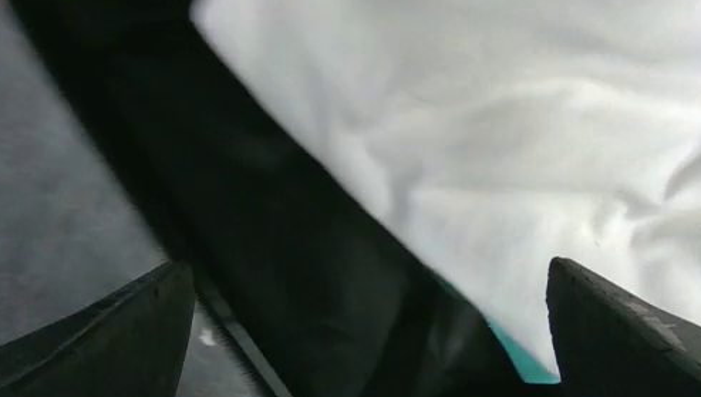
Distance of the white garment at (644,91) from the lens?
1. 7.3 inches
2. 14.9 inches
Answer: 1.
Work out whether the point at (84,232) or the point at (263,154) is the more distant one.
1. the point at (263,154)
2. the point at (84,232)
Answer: 2.
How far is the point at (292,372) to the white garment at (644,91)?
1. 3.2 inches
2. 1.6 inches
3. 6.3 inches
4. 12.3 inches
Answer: 3.
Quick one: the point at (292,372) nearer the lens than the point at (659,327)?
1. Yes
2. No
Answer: 2.
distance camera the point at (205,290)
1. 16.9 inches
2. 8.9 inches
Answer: 2.
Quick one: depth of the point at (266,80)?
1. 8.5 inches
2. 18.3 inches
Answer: 1.
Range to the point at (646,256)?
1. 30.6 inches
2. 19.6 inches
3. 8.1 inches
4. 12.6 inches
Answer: 3.
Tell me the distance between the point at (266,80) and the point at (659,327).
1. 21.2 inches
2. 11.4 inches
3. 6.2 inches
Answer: 3.
